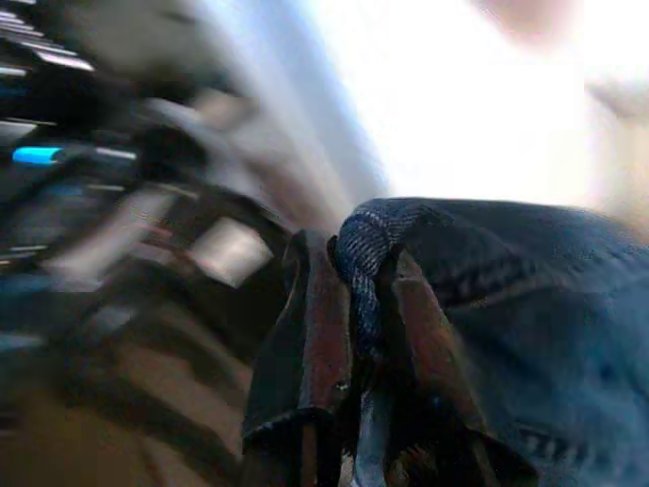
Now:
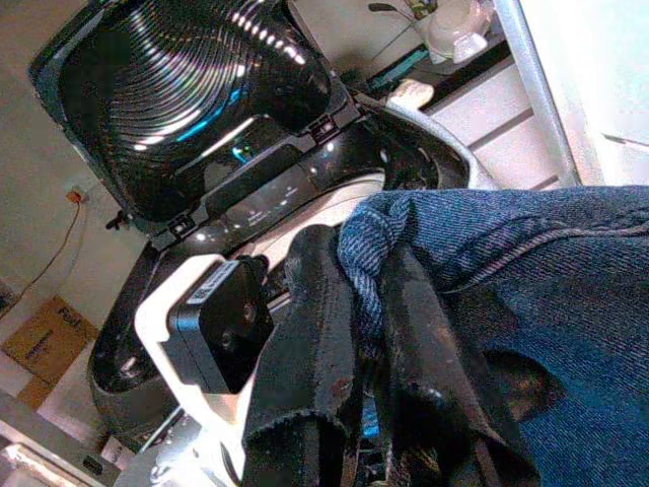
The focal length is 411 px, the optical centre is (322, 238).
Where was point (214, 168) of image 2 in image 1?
out of view
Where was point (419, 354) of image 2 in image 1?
on the gripper
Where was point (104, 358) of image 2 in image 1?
out of view
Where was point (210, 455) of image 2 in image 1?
out of view
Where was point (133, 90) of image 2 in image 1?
out of view
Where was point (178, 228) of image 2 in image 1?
out of view
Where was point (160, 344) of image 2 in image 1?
out of view
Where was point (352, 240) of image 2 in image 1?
moved
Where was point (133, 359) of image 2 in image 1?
out of view
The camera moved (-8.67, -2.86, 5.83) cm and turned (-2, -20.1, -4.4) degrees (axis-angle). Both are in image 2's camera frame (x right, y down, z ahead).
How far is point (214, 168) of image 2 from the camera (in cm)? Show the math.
Same point in image 1: out of view, so can't triangulate
Depth by eye ≈ 71.7 cm
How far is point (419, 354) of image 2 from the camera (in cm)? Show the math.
Same point in image 1: it moves with the camera, so can't triangulate
Depth by eye ≈ 6.2 cm
